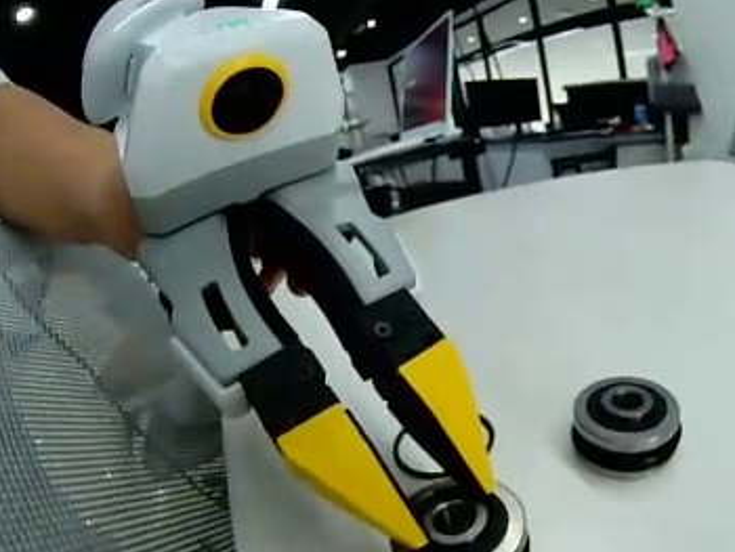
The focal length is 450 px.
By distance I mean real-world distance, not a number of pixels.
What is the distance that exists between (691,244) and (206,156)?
0.39 m

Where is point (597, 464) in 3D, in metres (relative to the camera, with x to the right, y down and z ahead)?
(0.079, 0.065, 0.130)

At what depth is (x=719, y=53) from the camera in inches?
57.23

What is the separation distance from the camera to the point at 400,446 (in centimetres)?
18.0

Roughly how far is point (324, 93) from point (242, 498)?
162 mm

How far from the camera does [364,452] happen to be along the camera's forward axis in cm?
11.4

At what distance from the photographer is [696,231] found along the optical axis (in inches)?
14.02

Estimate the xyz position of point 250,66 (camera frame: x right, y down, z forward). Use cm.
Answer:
(-3.3, -5.6, 10.6)

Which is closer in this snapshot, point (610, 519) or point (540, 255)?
point (610, 519)

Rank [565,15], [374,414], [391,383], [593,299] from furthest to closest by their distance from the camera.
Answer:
1. [565,15]
2. [593,299]
3. [374,414]
4. [391,383]

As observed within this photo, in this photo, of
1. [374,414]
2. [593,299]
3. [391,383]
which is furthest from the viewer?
[593,299]

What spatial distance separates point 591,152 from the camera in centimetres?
172.7

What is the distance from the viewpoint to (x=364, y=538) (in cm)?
13.7

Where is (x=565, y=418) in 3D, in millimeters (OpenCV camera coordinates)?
(83, 59, 166)

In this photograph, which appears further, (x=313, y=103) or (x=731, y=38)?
(x=731, y=38)

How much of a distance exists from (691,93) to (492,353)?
223.3 cm

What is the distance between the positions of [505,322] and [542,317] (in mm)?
24

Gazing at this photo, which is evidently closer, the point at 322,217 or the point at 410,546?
the point at 410,546

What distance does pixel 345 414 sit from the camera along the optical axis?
11.8 cm

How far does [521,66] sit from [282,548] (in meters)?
4.03

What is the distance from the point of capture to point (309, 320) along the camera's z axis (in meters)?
0.35

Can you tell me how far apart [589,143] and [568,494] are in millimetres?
1923

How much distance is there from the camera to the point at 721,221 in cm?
37.7
